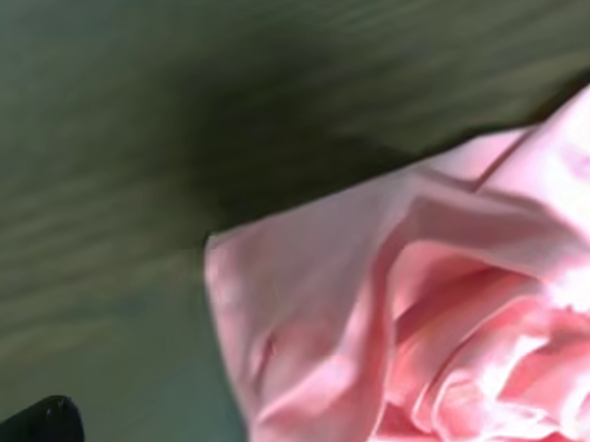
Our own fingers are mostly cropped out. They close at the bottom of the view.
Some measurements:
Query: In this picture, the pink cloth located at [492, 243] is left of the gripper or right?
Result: right
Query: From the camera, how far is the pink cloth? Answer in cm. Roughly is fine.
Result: about 19 centimetres
